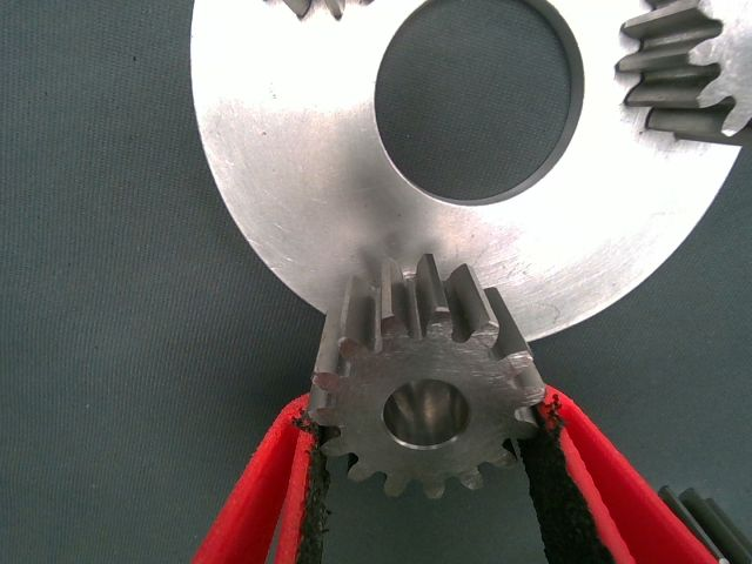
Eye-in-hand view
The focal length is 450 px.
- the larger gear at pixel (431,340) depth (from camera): 7 centimetres
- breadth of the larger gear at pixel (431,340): 4 centimetres
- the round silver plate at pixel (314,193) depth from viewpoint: 11 centimetres
